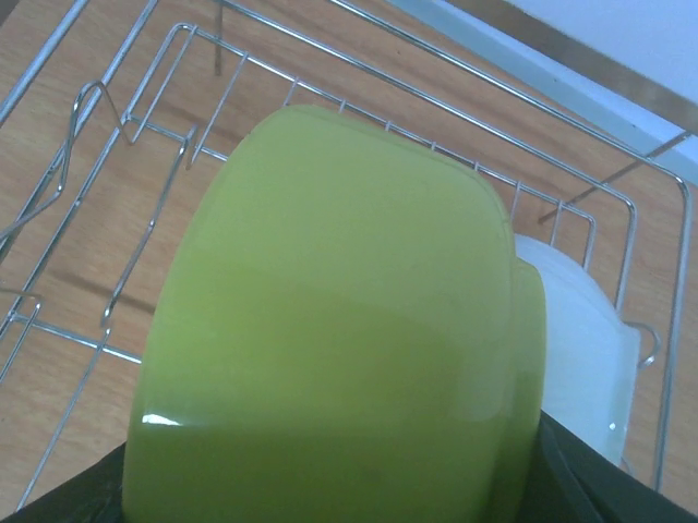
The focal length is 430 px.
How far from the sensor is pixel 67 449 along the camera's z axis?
0.207 meters

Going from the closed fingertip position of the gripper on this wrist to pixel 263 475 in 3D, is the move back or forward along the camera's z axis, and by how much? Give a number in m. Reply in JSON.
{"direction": "back", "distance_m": 0.036}

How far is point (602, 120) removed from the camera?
1.075 feet

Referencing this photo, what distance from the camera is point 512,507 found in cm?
7.2

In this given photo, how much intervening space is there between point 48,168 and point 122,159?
0.036 meters

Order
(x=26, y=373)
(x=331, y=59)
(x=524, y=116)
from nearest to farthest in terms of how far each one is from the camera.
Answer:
(x=26, y=373) < (x=331, y=59) < (x=524, y=116)

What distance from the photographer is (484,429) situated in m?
0.062

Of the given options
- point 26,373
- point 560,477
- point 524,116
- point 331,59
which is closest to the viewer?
point 560,477

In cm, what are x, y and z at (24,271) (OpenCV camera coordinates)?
(-16.5, 0.7, 21.7)

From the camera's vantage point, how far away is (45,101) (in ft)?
0.770

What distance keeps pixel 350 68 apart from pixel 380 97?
28 millimetres

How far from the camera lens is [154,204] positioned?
23.9cm

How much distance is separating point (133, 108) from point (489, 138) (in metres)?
0.229

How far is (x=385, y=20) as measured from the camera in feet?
0.977

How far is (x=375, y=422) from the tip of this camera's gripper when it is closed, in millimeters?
39

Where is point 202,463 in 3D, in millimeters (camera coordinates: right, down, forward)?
(-19, 27, 55)

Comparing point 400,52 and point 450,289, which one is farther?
point 400,52

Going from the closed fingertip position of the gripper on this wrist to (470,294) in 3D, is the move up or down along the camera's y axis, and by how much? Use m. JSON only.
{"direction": "up", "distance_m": 0.028}

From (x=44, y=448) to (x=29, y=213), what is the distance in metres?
0.117

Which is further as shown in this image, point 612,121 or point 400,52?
point 612,121

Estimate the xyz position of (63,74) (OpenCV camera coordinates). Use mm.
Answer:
(-160, -104, 240)

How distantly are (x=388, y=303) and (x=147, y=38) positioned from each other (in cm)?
26.9

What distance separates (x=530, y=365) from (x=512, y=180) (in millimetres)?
244

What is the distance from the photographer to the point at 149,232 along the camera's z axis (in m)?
0.234

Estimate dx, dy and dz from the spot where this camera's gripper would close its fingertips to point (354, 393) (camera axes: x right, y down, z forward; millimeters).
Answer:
(1, -15, -37)

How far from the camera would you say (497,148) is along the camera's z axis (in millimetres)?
299

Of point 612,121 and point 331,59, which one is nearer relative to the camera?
point 331,59
